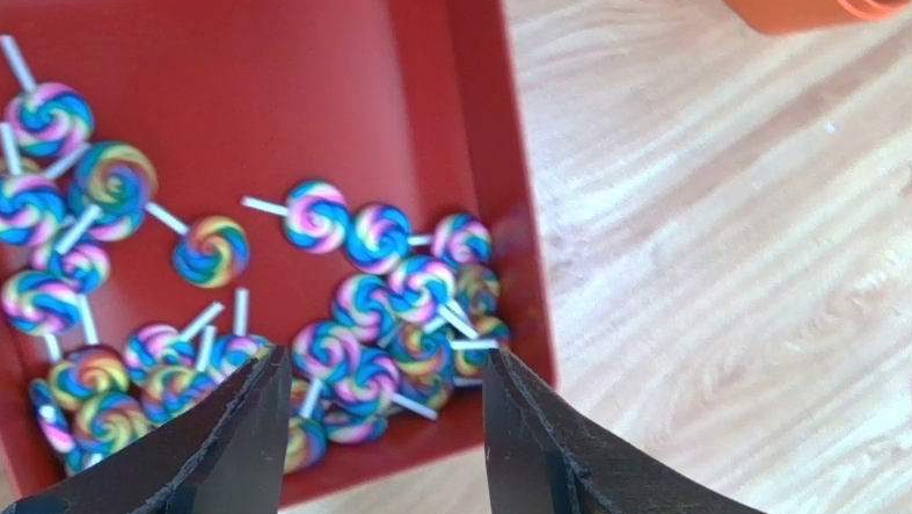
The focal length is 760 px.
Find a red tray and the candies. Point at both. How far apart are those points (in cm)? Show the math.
Red tray: pixel (212, 9), depth ≈ 27.3 cm
Candies: pixel (212, 248), depth ≈ 28.6 cm
Difference across the image ≈ 8.7 cm
Depth difference = 28.6 - 27.3 = 1.3 cm
Total distance = √(difference across the image² + depth difference²) = √(8.7² + 1.3²) = 8.8 cm
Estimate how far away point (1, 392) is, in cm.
26.0
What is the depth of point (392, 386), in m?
0.304
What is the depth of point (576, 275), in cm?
33.0
